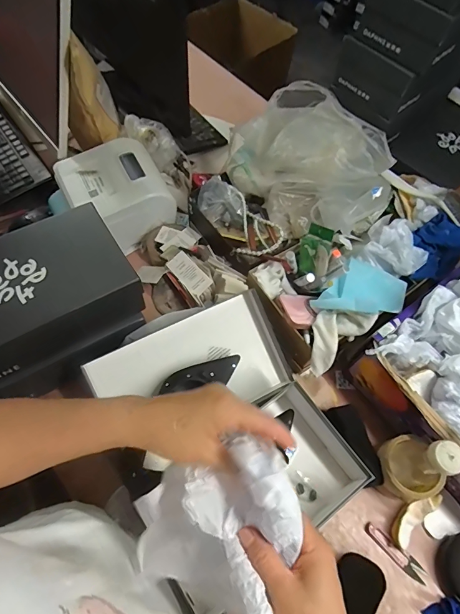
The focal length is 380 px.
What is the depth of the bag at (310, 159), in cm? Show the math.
Endpoints: (270, 98), (385, 209)
Real span: about 31.0 cm
Span in the image = sqrt((385 - 270)^2 + (209 - 98)^2) = 160 px
Distance = focal length * real span / span in the image = 380 * 31.0 / 160 = 73.6 cm
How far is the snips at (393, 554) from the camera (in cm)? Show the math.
Endpoints: (365, 525), (426, 581)
Real span: about 12.6 cm
Span in the image = sqrt((426 - 365)^2 + (581 - 525)^2) = 83 px
Distance = focal length * real span / span in the image = 380 * 12.6 / 83 = 57.7 cm
